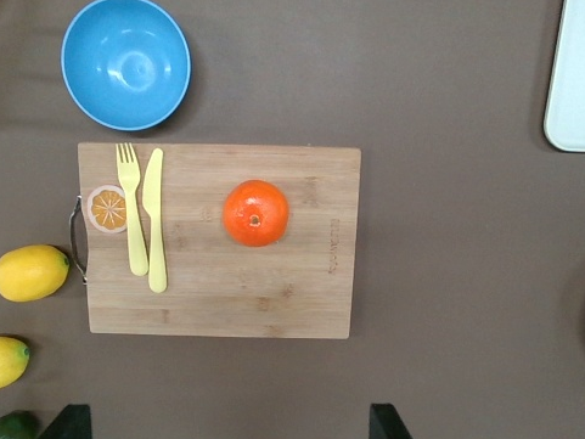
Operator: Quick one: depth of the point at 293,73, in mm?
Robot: 550 millimeters
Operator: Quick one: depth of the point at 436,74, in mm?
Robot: 561 millimeters
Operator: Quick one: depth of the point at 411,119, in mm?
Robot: 568 millimeters
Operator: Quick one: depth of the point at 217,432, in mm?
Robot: 617 millimeters
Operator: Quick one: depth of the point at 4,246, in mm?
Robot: 557 millimeters
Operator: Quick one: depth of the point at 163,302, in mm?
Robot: 574 millimeters
